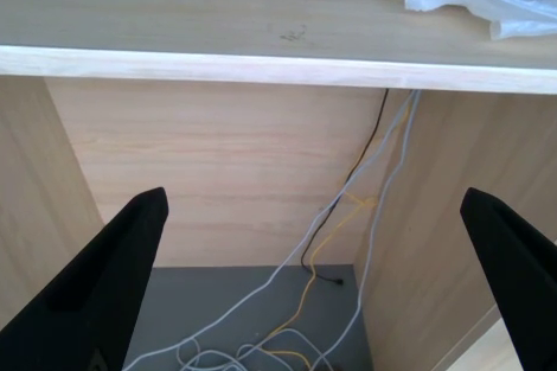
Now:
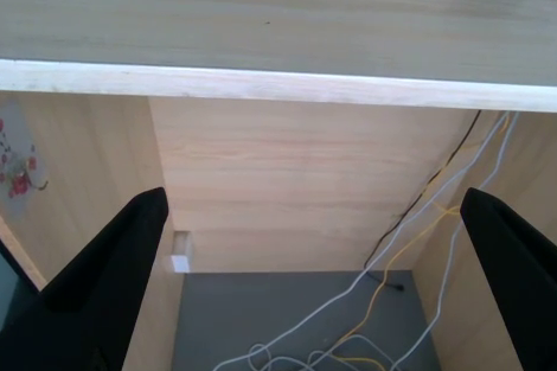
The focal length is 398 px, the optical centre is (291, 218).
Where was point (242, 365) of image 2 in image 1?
[167, 358]
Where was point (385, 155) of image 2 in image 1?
[300, 147]
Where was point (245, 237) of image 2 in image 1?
[177, 231]
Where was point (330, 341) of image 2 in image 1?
[261, 335]
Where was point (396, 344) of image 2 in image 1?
[328, 338]
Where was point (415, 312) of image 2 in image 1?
[351, 306]
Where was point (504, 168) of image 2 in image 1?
[410, 159]
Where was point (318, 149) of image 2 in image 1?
[230, 142]
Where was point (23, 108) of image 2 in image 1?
out of view
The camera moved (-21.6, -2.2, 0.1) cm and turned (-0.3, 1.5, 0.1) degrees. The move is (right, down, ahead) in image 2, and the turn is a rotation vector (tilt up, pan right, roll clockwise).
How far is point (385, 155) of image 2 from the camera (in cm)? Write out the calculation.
In image 1: (300, 147)
Lens distortion: small
Corrected for the turn = (300, 147) rotated by (0.3, -1.5, -0.1) degrees = (289, 145)
Shift in x = 289 - 385 = -96 px
Pixels from centre = 289 - 291 = -2 px
Depth = (focal length · move right - pixels from centre · move ahead) / shift = (398 · (-21.6) - (-2) · 0.1) / (-96) = (-8596.8 - (-0.2)) / (-96) = -8596.6 / (-96) = 89.5 cm
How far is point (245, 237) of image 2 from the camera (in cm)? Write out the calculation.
In image 1: (177, 231)
Lens distortion: small
Corrected for the turn = (177, 231) rotated by (0.3, -1.5, -0.1) degrees = (166, 229)
Shift in x = 166 - 245 = -79 px
Pixels from centre = 166 - 291 = -125 px
Depth = (focal length · move right - pixels from centre · move ahead) / shift = (398 · (-21.6) - (-125) · 0.1) / (-79) = (-8596.8 - (-12.5)) / (-79) = -8584.3 / (-79) = 108.7 cm
